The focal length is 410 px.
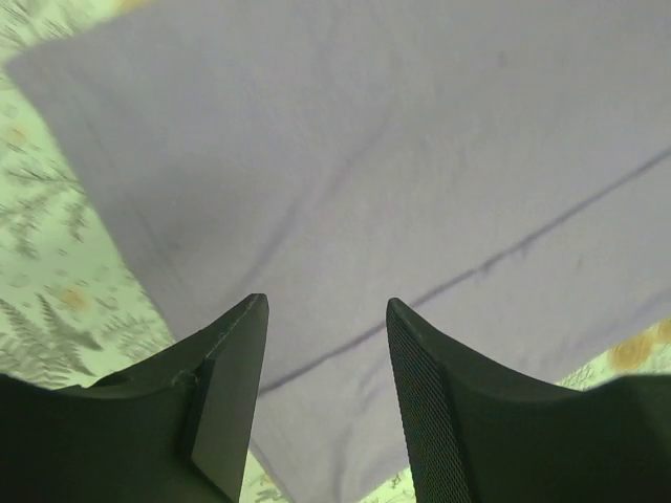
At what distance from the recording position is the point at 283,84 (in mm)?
237

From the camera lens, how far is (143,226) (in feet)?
0.80

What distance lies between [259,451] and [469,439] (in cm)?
27.1

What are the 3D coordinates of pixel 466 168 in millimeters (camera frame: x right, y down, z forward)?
(91, -57, 269)

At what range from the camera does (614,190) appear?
0.29 m

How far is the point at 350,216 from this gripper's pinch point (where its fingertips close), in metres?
0.12

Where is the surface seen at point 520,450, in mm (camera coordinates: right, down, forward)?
(24, 24, 51)

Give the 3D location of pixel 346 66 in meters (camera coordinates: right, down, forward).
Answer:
(0.011, -0.111, 0.241)

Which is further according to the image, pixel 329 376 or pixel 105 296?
pixel 329 376

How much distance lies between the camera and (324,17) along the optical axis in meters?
0.23

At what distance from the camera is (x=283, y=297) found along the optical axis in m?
0.27

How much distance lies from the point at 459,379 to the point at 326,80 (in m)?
0.21

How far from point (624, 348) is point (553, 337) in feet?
0.23

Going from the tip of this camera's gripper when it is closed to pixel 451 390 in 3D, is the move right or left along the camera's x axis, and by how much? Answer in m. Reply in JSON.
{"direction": "right", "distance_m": 0.023}

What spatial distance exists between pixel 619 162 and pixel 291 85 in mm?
235

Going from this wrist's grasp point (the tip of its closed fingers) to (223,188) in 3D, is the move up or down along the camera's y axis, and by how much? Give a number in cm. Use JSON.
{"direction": "up", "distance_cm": 5.8}

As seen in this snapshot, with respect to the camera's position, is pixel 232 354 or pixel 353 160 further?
pixel 353 160

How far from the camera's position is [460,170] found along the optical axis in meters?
0.27

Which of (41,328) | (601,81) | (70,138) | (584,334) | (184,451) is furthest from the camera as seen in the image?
(584,334)

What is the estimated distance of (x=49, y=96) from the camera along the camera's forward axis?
0.22m

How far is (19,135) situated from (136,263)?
91 mm

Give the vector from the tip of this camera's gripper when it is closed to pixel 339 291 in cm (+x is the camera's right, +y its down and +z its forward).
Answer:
(0.9, 0.6, 12.6)

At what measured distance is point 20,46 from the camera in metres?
0.21

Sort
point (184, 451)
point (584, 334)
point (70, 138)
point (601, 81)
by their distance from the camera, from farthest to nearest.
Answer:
point (584, 334)
point (601, 81)
point (70, 138)
point (184, 451)

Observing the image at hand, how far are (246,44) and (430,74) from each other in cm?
11.1

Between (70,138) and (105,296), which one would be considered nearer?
(70,138)

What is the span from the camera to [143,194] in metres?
0.24
